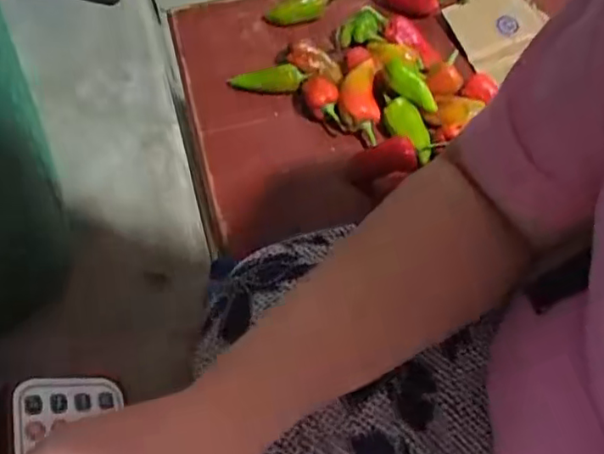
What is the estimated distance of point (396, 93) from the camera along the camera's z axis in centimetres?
64.1

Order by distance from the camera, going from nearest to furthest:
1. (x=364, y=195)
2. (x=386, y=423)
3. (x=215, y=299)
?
1. (x=386, y=423)
2. (x=215, y=299)
3. (x=364, y=195)

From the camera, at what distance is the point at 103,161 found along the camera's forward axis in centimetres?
64.6

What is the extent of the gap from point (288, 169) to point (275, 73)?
130 millimetres

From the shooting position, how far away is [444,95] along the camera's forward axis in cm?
65.9

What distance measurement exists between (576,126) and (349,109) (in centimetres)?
38.0

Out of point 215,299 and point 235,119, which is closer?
point 215,299

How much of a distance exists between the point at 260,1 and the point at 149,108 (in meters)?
0.199

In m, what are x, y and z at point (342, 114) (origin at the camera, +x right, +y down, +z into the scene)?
(0.042, -0.119, 0.638)

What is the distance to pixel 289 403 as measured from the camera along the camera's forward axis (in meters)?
0.310

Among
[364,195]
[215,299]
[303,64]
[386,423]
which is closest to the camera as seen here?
[386,423]

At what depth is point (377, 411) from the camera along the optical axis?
35.1cm

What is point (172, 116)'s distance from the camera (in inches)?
26.90

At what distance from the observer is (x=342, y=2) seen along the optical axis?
0.764 meters

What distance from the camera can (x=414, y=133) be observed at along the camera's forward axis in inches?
24.71

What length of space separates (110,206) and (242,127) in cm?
16.9

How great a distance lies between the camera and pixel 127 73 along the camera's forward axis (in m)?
0.698

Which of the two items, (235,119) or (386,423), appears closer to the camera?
(386,423)

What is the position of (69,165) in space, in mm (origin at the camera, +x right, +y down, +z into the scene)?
(-242, -65, 633)

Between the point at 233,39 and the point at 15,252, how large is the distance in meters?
0.413

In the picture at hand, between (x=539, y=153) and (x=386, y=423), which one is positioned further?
(x=386, y=423)

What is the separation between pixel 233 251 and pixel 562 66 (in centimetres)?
41.0

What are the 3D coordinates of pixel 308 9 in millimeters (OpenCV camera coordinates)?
(8, -267, 742)
